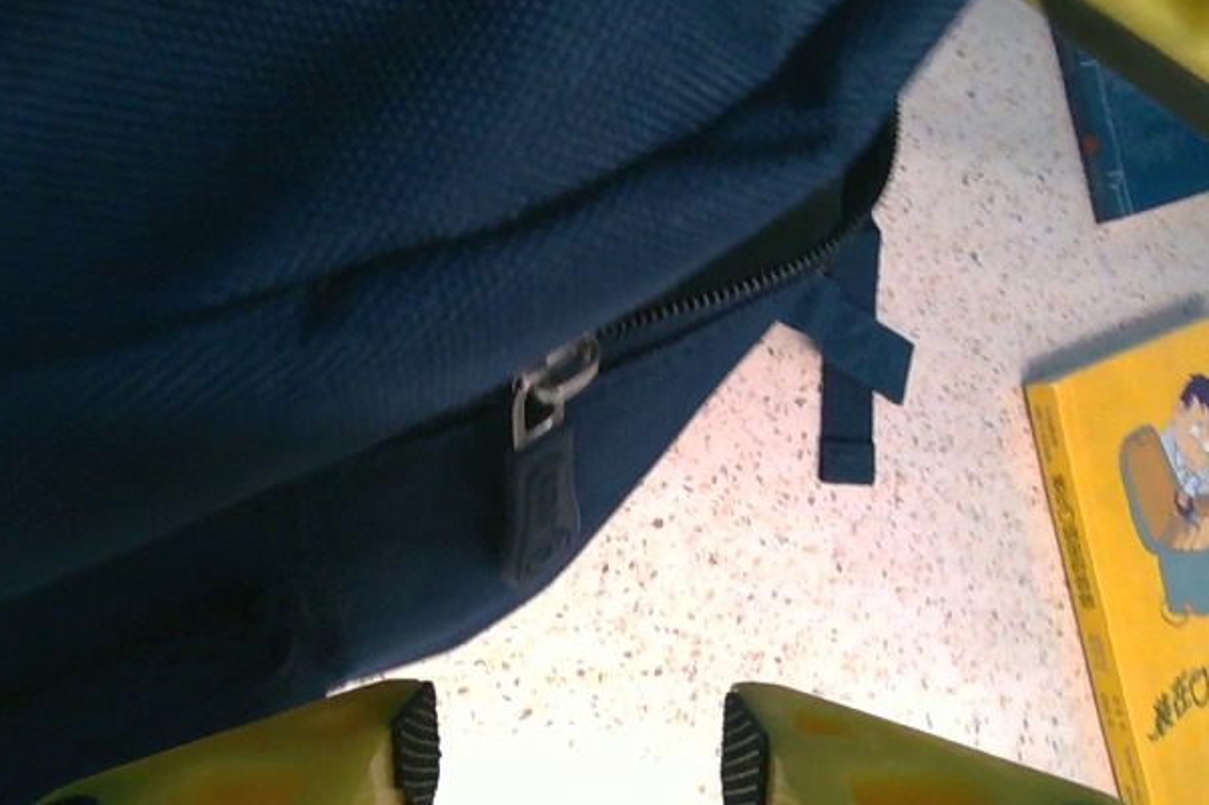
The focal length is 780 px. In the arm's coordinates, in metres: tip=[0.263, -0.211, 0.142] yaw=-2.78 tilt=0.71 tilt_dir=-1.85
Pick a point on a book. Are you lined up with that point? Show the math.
Book: pixel (1121, 420)
Going straight down, the gripper lands at: (362, 595)
Offset right in the image: about 0.315 m
Offset up in the image: about 0.058 m
Image right, in the arm's axes = (cos(yaw), sin(yaw)) = (cos(-2.78), sin(-2.78)) = (-0.935, -0.354)
Image up, in the arm's axes = (-sin(yaw), cos(yaw)) = (0.354, -0.935)
Move = offset right * image right + offset up * image up = 0.315 * (-0.935, -0.354) + 0.058 * (0.354, -0.935) = (-0.274, -0.166) m
Goal = tip + move = (0.263, -0.211) + (-0.274, -0.166) = (-0.011, -0.377) m
Length of the move = sqrt((-0.274)^2 + (-0.166)^2) = 0.320 m
Lined up (within 0.02 m)? 0.320 >= 0.02, so no
